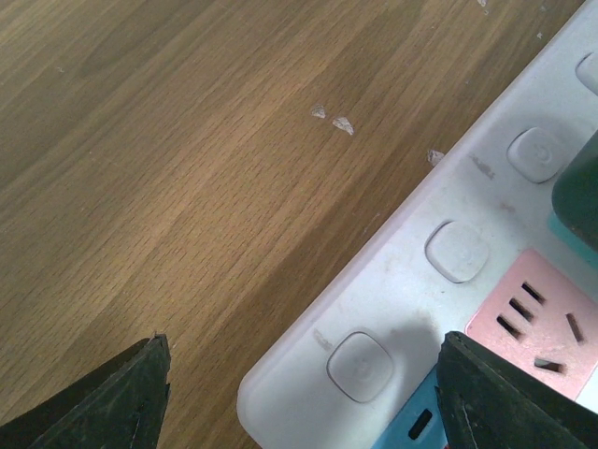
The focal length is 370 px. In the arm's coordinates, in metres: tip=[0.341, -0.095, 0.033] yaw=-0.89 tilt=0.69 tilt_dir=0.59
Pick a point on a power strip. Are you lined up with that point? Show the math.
Power strip: at (337, 378)
Spot straight below the gripper: (300, 360)
Offset right in the image ≈ 0.009 m
Offset up in the image ≈ -0.005 m
Image right, in the arm's axes = (cos(yaw), sin(yaw)) = (cos(-0.89), sin(-0.89)) = (0.629, -0.777)
Image up, in the arm's axes = (-sin(yaw), cos(yaw)) = (0.777, 0.629)
Move = offset right × image right + offset up × image up = 0.009 × (0.629, -0.777) + (-0.005) × (0.777, 0.629) = (0.002, -0.010) m
New position = tip + move = (0.341, -0.095) + (0.002, -0.010) = (0.343, -0.105) m
Length of the move = √(0.002² + (-0.010)²) = 0.010 m
Lined up (within 0.02 m)? 0.010 < 0.02, so yes
